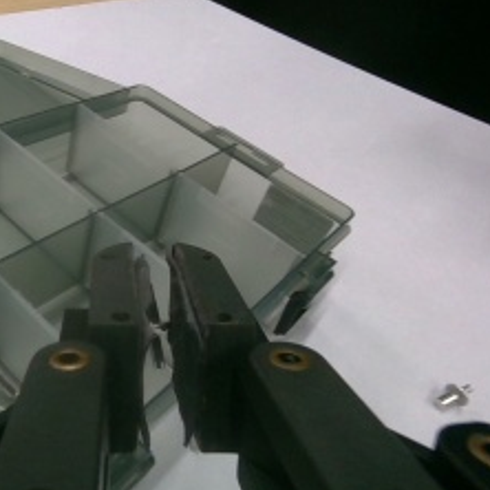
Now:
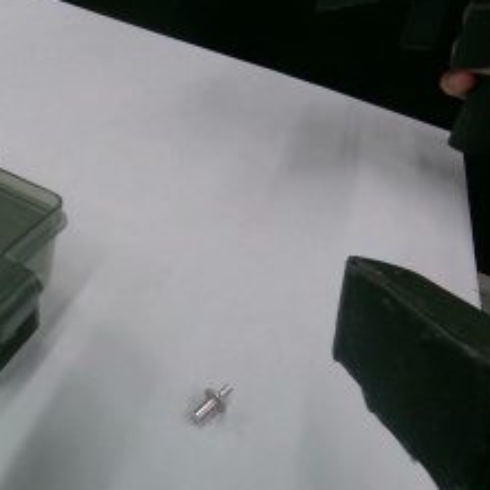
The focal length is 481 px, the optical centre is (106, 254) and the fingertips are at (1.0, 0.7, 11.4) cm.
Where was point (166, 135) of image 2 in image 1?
[388, 171]
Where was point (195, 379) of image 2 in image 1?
[435, 375]
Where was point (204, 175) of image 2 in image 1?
[426, 211]
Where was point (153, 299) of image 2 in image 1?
[392, 305]
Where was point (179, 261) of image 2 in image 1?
[411, 280]
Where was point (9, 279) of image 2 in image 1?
[320, 264]
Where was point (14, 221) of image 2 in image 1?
[297, 222]
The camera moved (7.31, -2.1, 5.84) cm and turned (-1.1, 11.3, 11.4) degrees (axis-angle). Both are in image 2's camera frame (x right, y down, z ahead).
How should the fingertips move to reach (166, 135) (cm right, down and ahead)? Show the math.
Same point in image 1: (388, 171)
Lens distortion: small
Without the rotation = (388, 171) rotated by (1.1, -11.3, -11.4) degrees = (254, 128)
Parallax in x = 254 - 166 = 88 px
Pixels from centre = 254 - 106 = 148 px
Depth = (focal length · move right - pixels from centre · move ahead) / parallax = (481 · 7.31 - 148 · 5.84) / 88 = (3516.11 - 864.32) / 88 = 2651.79 / 88 = 30.1 cm
Right of the camera = (x - centre x) · depth / focal length = (166 - 106) · 30.1 / 481 = 3.8 cm
Down from the camera = (y - centre y) · depth / focal length = (135 - 254) · 30.1 / 481 = -7.4 cm
Offset = (right, down, depth) - fingertips = (3.8, -7.4, 30.1) - (1.0, 0.7, 11.4) = (2.8, -8.1, 18.7) cm
Is that point where the fingertips would close? no
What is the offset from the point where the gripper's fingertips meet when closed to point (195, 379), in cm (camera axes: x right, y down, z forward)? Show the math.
Same point in image 1: (435, 375)
Lens distortion: small
Without the rotation = (435, 375) rotated by (1.1, -11.3, -11.4) degrees = (325, 302)
Parallax in x = 325 - 195 = 130 px
Pixels from centre = 325 - 106 = 219 px
Depth = (focal length · move right - pixels from centre · move ahead) / parallax = (481 · 7.31 - 219 · 5.84) / 130 = (3516.11 - 1278.96) / 130 = 2237.15 / 130 = 17.2 cm
Right of the camera = (x - centre x) · depth / focal length = (195 - 106) · 17.2 / 481 = 3.2 cm
Down from the camera = (y - centre y) · depth / focal length = (379 - 254) · 17.2 / 481 = 4.5 cm
Offset = (right, down, depth) - fingertips = (3.2, 4.5, 17.2) - (1.0, 0.7, 11.4) = (2.2, 3.8, 5.8) cm
Is that point where the fingertips would close? no
